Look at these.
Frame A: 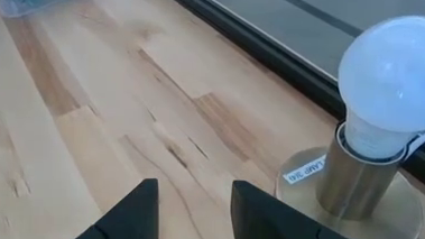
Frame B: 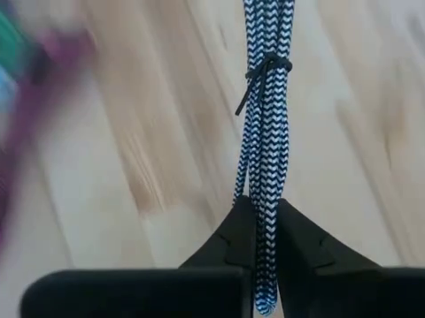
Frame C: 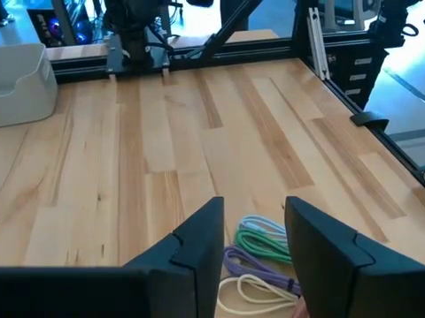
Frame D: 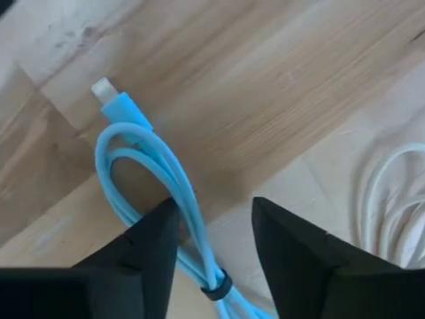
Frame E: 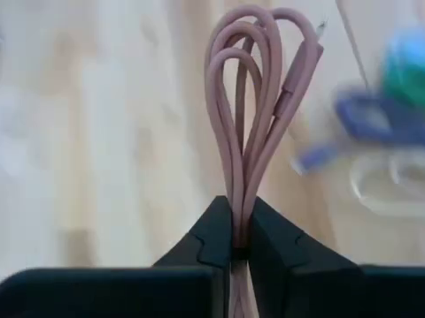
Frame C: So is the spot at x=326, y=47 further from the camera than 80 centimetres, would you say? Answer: nope
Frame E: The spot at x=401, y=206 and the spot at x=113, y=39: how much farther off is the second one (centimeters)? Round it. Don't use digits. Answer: eight centimetres
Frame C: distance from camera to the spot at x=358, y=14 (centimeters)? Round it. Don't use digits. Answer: one hundred seventy-four centimetres
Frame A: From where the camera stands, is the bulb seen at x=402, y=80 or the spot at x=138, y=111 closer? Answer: the bulb seen at x=402, y=80
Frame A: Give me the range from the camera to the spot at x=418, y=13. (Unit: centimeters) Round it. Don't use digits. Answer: two hundred twenty-five centimetres
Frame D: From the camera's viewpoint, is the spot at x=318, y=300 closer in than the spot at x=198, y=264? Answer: yep
